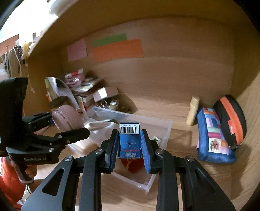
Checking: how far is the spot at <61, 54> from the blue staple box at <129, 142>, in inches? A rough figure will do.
Approximately 23 in.

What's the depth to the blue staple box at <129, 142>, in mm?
Its depth is about 113 mm.

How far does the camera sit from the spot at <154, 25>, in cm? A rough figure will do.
Somewhere near 21 cm.

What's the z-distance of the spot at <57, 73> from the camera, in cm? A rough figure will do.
43 cm from the camera.

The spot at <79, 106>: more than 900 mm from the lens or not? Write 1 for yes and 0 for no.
0

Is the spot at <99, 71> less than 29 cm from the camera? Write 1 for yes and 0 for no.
0

